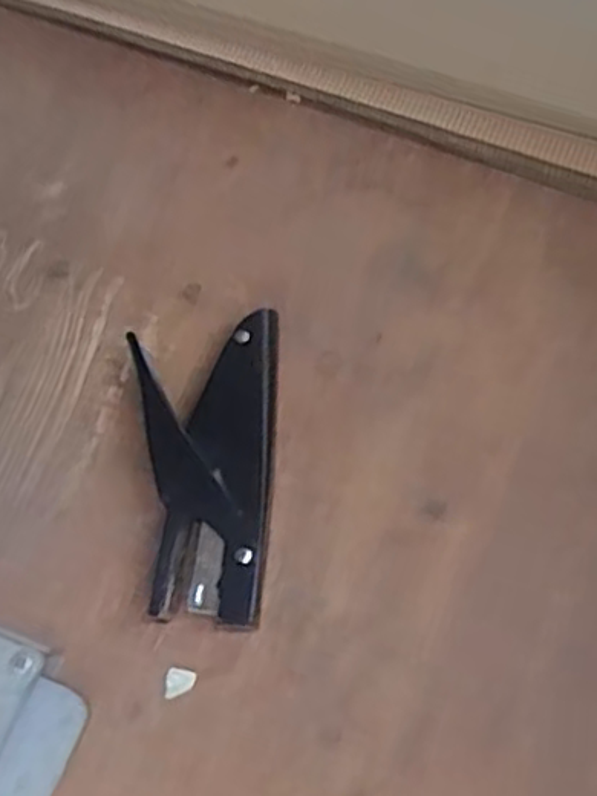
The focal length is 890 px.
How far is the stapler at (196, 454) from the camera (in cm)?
42.8
